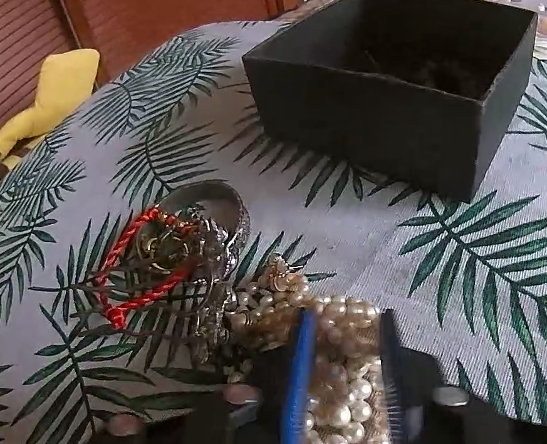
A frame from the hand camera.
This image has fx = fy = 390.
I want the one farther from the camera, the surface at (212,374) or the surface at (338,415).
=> the surface at (212,374)
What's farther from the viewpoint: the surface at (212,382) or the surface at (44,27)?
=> the surface at (44,27)
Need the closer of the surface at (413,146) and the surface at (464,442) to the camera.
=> the surface at (464,442)
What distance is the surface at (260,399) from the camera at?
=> 7.9 centimetres
